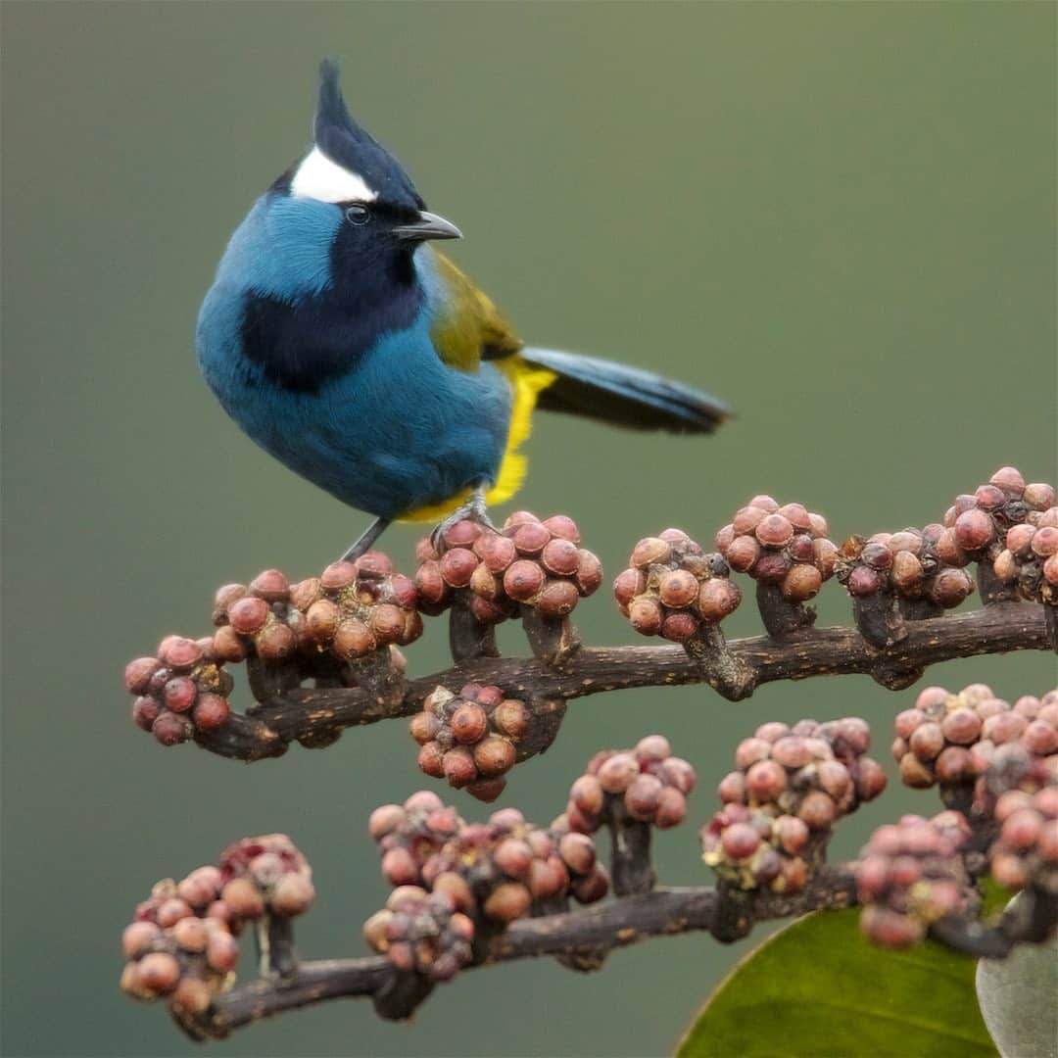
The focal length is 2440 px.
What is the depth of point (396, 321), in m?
0.56
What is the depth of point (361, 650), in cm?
35.8
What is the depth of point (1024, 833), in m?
0.30
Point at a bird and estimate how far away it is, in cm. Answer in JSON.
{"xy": [391, 347], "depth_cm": 55.3}
